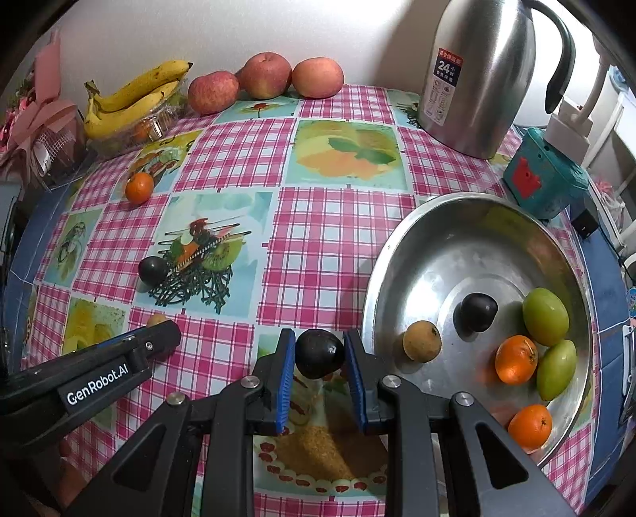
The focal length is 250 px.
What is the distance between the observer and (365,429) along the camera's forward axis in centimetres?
6.4

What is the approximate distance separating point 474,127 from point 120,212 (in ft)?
1.41

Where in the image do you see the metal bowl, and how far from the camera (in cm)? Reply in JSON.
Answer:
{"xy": [398, 255], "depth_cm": 15.0}

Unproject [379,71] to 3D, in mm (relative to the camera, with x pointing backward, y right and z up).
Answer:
(-280, 99, 323)

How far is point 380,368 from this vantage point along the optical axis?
86 millimetres

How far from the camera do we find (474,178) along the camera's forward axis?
0.704ft

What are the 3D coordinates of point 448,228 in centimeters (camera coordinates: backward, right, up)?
(-17.2, 10.5, 3.6)

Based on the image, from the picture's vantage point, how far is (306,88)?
0.872 ft

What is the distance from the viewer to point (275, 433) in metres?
0.06

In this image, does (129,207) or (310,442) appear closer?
(310,442)

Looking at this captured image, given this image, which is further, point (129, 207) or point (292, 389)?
point (129, 207)

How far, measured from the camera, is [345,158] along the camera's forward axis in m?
0.22

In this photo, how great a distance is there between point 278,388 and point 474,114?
310mm

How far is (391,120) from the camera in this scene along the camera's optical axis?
260 millimetres

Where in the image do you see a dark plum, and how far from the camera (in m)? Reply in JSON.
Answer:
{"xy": [319, 354], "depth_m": 0.114}

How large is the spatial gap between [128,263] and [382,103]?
14.87 inches

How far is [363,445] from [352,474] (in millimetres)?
24

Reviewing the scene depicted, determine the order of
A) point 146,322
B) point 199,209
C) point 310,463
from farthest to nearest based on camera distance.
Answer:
1. point 199,209
2. point 146,322
3. point 310,463

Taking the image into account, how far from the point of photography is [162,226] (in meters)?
0.20
